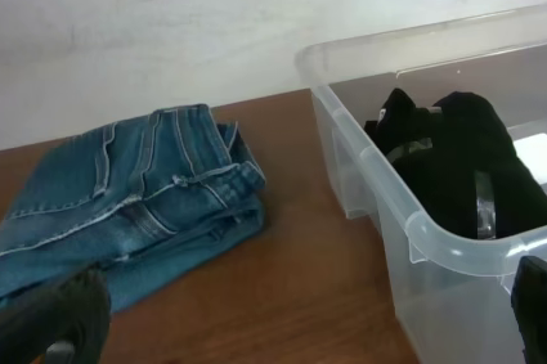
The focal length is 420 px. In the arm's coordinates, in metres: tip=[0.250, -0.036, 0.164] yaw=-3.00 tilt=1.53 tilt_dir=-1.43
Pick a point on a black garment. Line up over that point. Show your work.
Black garment: pixel (462, 131)
Spot straight below the gripper: below the picture
Error right in the picture ≈ 0.112 m
Error up in the picture ≈ 0.236 m
Picture right, in the arm's axes = (cos(yaw), sin(yaw)) = (cos(-3.00), sin(-3.00)) = (-0.990, -0.141)
Picture up, in the arm's axes = (-sin(yaw), cos(yaw)) = (0.141, -0.990)
Move = error right × picture right + error up × picture up = 0.112 × (-0.990, -0.141) + 0.236 × (0.141, -0.990) = (-0.078, -0.249) m
Target = tip + move = (0.250, -0.036) + (-0.078, -0.249) = (0.172, -0.285) m
Length of the move = √((-0.078)² + (-0.249)²) = 0.261 m
Lined up before the move (within 0.02 m)? 0.261 ≥ 0.02, so no
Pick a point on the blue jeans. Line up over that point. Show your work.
Blue jeans: pixel (137, 203)
Spot straight below the gripper: below the picture
Error right in the picture ≈ -0.143 m
Error up in the picture ≈ 0.179 m
Picture right, in the arm's axes = (cos(yaw), sin(yaw)) = (cos(-3.00), sin(-3.00)) = (-0.990, -0.141)
Picture up, in the arm's axes = (-sin(yaw), cos(yaw)) = (0.141, -0.990)
Move = error right × picture right + error up × picture up = -0.143 × (-0.990, -0.141) + 0.179 × (0.141, -0.990) = (0.167, -0.157) m
Target = tip + move = (0.250, -0.036) + (0.167, -0.157) = (0.417, -0.193) m
Length of the move = √(0.167² + (-0.157)²) = 0.229 m
Lined up before the move (within 0.02 m)? 0.229 ≥ 0.02, so no
